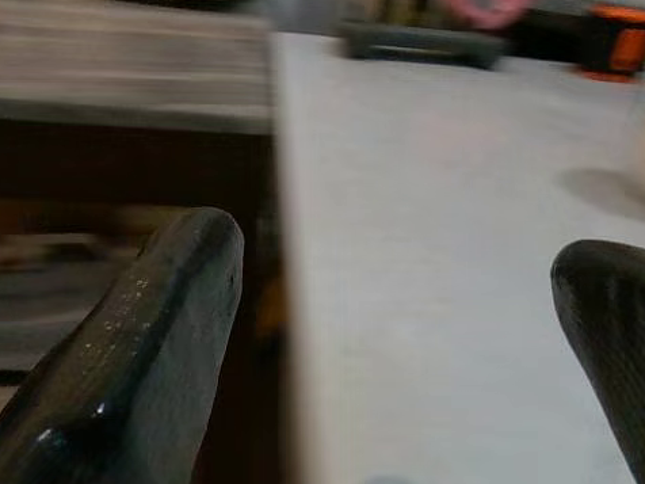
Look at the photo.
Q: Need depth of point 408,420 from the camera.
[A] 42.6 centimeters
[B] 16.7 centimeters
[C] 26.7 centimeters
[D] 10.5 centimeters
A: B
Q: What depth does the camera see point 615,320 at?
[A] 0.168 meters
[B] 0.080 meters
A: B
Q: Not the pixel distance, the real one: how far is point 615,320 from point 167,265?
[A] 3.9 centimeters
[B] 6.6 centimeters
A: B
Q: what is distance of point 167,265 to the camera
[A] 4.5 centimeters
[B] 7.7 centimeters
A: B
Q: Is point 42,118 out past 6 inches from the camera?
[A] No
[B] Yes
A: B
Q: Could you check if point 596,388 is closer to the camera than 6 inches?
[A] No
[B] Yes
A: B
